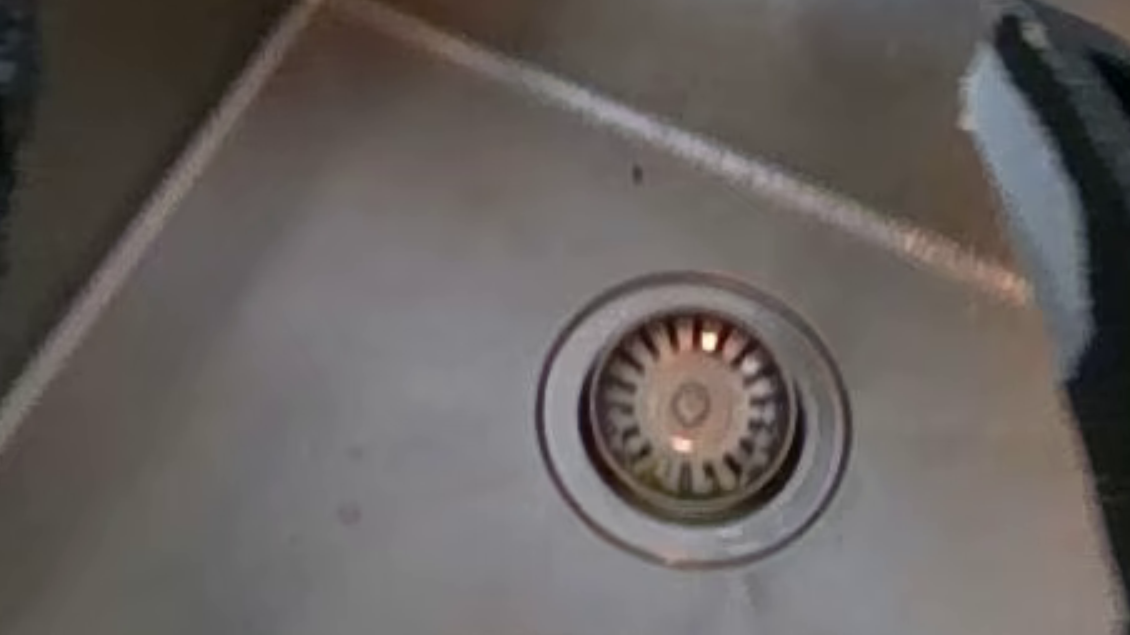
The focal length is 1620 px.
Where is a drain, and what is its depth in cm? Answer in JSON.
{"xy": [691, 381], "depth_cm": 63.4}
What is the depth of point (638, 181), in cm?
68.2
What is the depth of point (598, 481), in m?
0.617
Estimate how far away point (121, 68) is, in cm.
63.9
